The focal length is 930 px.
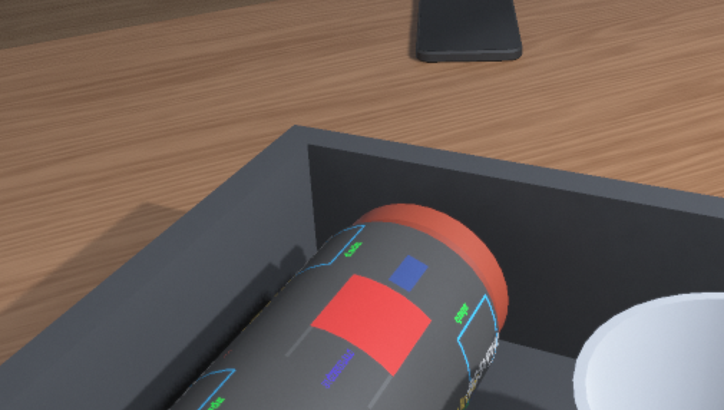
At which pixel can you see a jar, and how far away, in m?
[334,392], 0.245 m

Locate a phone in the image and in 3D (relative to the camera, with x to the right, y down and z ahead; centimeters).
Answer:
(468, 25), at (7.5, -12.8, 66.3)

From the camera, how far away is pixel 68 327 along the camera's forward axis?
0.876ft

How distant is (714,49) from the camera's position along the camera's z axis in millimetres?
621

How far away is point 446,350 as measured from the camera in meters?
0.28

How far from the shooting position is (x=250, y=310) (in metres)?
0.35

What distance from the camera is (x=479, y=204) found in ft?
1.11

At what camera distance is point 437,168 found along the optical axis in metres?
0.34

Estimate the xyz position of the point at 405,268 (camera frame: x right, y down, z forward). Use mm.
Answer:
(13, 20, 289)

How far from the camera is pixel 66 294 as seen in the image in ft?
1.35

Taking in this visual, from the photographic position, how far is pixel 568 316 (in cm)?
34.6

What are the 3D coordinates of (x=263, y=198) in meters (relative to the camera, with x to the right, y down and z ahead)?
(-0.036, -0.002, 0.339)
